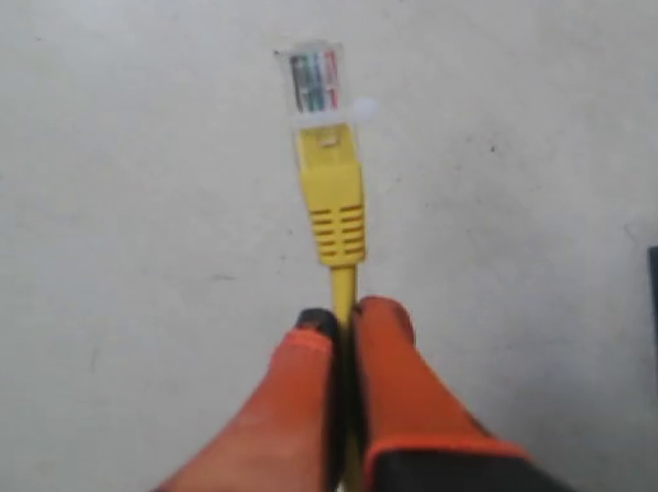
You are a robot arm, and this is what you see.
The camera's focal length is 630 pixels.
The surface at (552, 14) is 0.000 m above the work surface.
